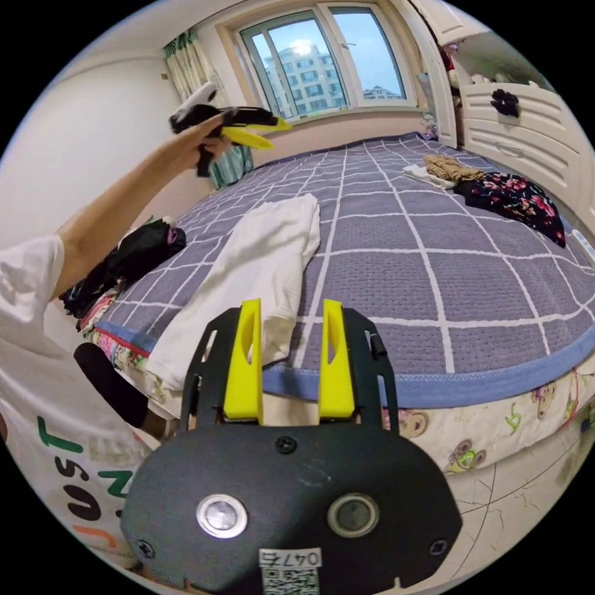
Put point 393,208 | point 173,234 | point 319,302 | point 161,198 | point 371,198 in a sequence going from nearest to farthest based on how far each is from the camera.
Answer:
point 319,302, point 393,208, point 371,198, point 173,234, point 161,198

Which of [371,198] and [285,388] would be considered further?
[371,198]

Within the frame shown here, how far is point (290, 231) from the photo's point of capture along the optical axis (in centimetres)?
49.8

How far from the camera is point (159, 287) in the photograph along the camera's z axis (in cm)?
52.1

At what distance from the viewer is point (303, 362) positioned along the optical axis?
0.238 meters

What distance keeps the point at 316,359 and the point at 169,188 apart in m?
2.108

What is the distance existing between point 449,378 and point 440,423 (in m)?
0.054

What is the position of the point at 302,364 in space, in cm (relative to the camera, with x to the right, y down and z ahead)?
(0.6, 8.9, 23.7)

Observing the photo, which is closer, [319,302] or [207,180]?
[319,302]

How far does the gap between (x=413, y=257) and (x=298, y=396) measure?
317mm

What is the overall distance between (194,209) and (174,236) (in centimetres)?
97.1

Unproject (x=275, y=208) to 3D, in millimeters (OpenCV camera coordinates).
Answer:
(-83, -339, 657)

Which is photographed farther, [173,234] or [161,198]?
[161,198]

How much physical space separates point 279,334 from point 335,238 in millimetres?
288

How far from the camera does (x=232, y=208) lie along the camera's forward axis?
906mm

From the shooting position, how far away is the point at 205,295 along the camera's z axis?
1.268 feet

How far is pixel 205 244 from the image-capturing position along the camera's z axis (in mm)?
644

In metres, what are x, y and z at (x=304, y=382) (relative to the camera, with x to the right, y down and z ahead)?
(0.008, 0.107, 0.219)

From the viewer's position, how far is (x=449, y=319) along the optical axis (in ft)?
0.693

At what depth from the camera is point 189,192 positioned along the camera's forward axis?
1.633 metres

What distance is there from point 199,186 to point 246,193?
1.156 m

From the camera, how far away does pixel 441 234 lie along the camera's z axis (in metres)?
0.332

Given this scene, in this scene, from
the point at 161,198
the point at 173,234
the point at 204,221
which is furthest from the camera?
the point at 161,198
